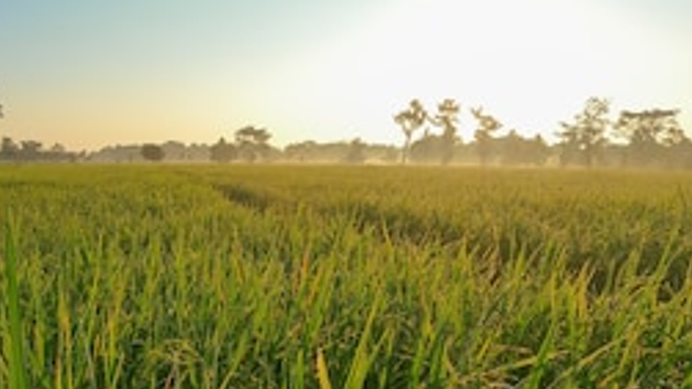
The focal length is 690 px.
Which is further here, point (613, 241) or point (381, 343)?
point (613, 241)

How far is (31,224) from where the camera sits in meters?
4.65

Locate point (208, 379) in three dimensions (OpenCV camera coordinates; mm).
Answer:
(-221, 296, 1070)

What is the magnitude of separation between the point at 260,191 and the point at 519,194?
6.57m

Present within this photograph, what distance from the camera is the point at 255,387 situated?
4.67 ft

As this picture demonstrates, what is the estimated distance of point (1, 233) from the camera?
3.91 meters

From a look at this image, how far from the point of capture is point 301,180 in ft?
69.9

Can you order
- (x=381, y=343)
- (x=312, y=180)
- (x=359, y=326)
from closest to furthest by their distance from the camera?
(x=381, y=343), (x=359, y=326), (x=312, y=180)

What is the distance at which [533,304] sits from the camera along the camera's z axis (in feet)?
7.29

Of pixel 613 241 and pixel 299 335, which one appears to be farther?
pixel 613 241

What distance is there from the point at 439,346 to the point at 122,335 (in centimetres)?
70

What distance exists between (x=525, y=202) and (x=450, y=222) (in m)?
2.99

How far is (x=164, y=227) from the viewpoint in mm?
4779

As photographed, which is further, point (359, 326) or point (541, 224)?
point (541, 224)

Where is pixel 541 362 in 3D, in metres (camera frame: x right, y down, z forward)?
(0.32, 0.30, 1.36)

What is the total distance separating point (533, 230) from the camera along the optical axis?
23.0 ft

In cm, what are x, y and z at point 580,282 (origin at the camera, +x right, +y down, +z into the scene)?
(66, 27, 235)

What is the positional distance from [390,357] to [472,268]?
4.51 ft

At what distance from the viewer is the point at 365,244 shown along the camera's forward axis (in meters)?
3.68

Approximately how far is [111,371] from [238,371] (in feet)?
0.85

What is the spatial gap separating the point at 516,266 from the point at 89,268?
1.62 metres

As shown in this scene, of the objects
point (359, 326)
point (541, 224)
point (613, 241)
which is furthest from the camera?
point (541, 224)

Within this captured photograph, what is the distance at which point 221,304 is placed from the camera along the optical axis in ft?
6.07
